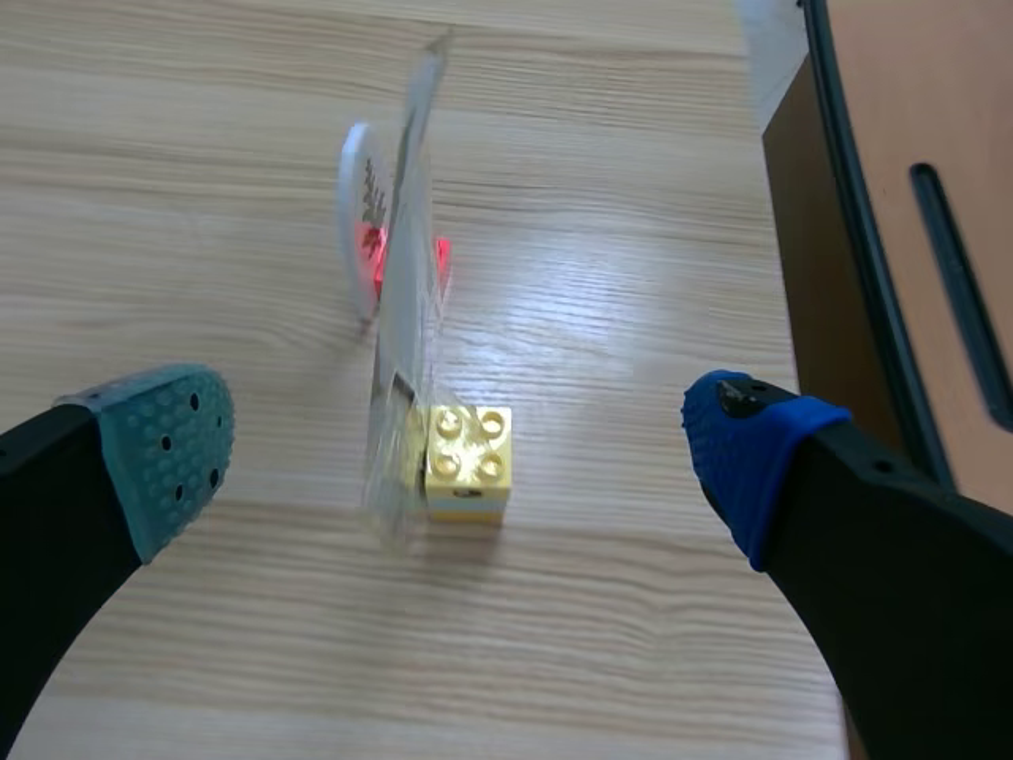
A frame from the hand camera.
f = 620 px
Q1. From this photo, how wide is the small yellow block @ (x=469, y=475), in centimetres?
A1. 3.3 cm

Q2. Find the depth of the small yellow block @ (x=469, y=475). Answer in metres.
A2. 0.244 m

